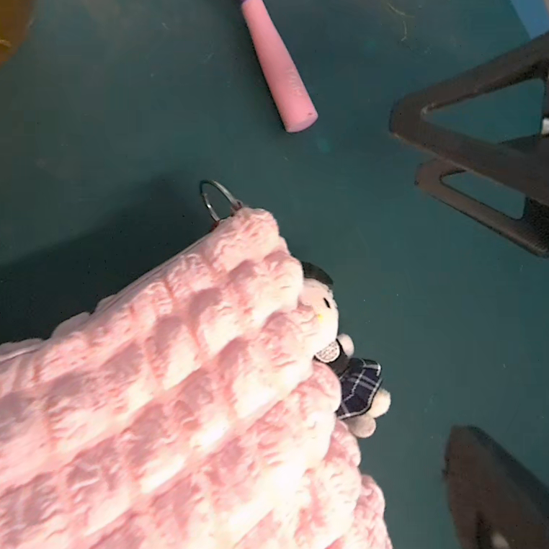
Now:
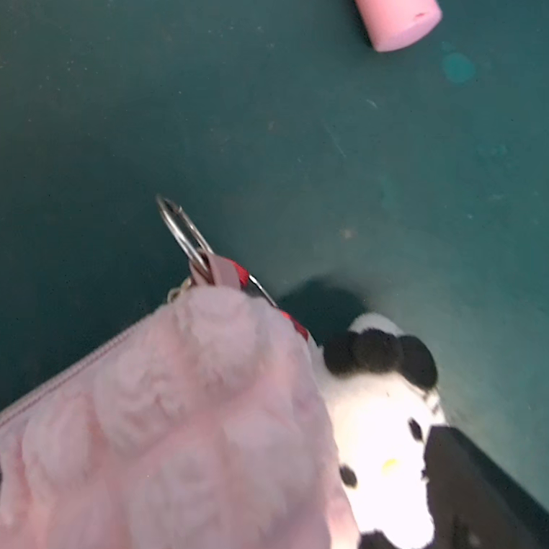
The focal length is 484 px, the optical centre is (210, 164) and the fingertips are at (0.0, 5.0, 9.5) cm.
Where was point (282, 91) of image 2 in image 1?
[240, 147]
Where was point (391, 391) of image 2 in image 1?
[313, 279]
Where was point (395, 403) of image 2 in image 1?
[315, 284]
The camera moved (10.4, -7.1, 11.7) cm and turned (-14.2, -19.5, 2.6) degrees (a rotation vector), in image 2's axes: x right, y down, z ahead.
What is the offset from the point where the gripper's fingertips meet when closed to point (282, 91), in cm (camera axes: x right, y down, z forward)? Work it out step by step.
In image 1: (240, 147)
Lens distortion: small
Corrected for the turn = (240, 147) rotated by (14.2, 19.5, -2.6) degrees = (418, 9)
Disparity in x = 418 - 282 = 136 px
Pixels from centre = 418 - 210 = 208 px
Depth = (focal length * move right - pixels from centre * move ahead) / disparity = (484 * 10.4 - 208 * 11.7) / 136 = (5033.6 - 2433.6) / 136 = 2600 / 136 = 19.1 cm
Right of the camera: about 2.9 cm
Down from the camera: about -2.7 cm
From the fingertips = (right, down, depth) - fingertips = (2.9, -2.7, 19.1) - (0.0, 5.0, 9.5) = (2.9, -7.7, 9.6) cm
Is that point where the fingertips would close? no
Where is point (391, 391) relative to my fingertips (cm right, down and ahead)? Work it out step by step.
In image 1: (313, 279)
Lens distortion: small
Corrected for the turn = (313, 279) rotated by (14.2, 19.5, -2.6) degrees = (504, 154)
Disparity in y = 154 - 391 = -237 px
Pixels from centre = 154 - 164 = -10 px
Depth = (focal length * move down - pixels from centre * move ahead) / disparity = (484 * (-7.1) - (-10) * 11.7) / (-237) = (-3436.4 - (-117)) / (-237) = -3319.4 / (-237) = 14.0 cm
Right of the camera: about 5.2 cm
Down from the camera: about 6.1 cm
From the fingertips = (right, down, depth) - fingertips = (5.2, 6.1, 14.0) - (0.0, 5.0, 9.5) = (5.2, 1.1, 4.5) cm
Is that point where the fingertips would close? no
